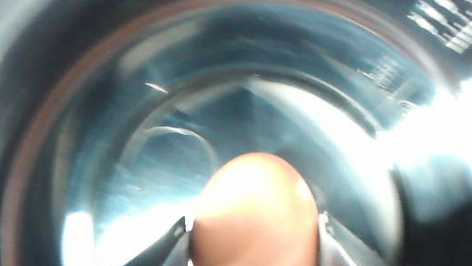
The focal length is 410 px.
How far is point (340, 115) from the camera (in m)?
0.168
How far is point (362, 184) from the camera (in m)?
0.166
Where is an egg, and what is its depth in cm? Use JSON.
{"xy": [254, 231], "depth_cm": 11.8}
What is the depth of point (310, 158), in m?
0.169
